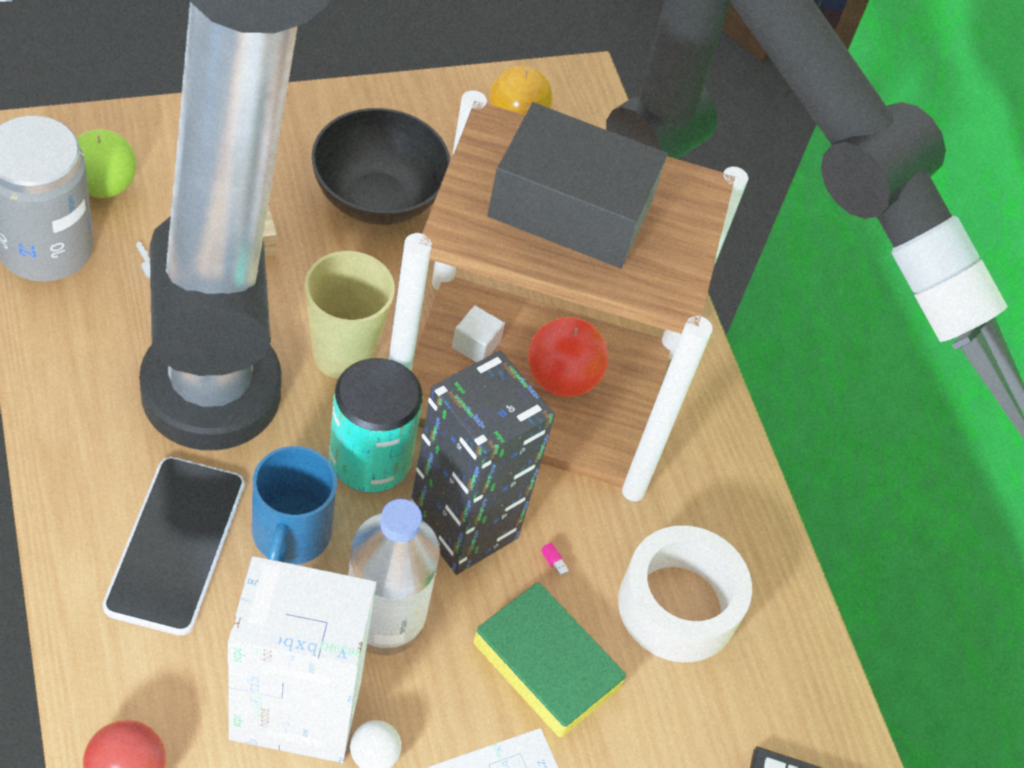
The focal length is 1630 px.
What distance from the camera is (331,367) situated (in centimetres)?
148.4

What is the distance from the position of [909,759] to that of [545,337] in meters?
0.893

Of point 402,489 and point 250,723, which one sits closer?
point 250,723

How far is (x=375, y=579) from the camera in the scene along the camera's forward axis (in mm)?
1253

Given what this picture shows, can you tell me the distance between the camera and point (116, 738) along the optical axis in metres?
1.219

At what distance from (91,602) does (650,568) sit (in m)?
0.474

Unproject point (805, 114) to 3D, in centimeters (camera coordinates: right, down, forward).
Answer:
(49.5, -45.4, 274.6)

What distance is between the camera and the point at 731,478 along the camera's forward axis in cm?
150.0

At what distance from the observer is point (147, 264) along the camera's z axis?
153.8 centimetres

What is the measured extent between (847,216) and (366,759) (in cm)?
101.3

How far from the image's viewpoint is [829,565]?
85.55 inches

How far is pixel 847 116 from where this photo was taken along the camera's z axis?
4.450 feet

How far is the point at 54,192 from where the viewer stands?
4.660ft

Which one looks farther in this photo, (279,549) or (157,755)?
(279,549)

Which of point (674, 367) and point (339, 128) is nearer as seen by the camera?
point (674, 367)

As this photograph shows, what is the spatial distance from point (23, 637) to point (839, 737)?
110.6 centimetres

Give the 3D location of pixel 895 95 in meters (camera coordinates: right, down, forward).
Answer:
(0.431, -0.324, 1.832)

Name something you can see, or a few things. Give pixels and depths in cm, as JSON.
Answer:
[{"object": "cup", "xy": [347, 298], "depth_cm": 149.3}, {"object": "can", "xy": [374, 424], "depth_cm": 134.9}]
